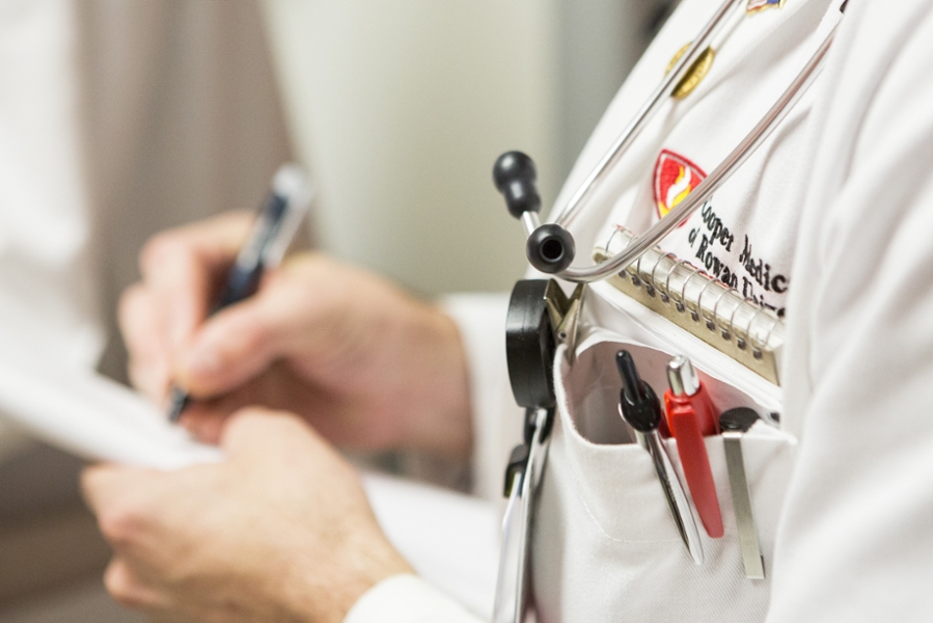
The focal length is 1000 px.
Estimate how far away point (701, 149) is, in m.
0.310
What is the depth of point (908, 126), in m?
0.247
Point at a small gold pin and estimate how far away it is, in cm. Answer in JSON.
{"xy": [691, 72], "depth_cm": 31.6}
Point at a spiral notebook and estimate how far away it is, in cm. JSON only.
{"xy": [701, 306], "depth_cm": 29.3}
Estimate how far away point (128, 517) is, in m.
0.395
